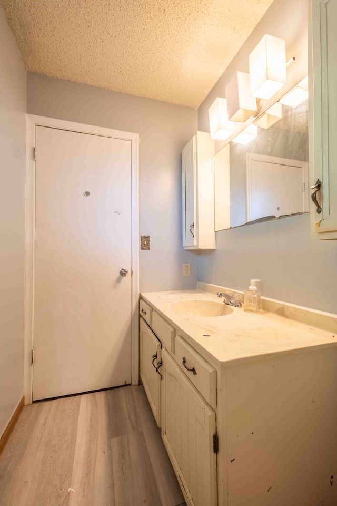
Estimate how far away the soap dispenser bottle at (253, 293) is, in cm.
115.0
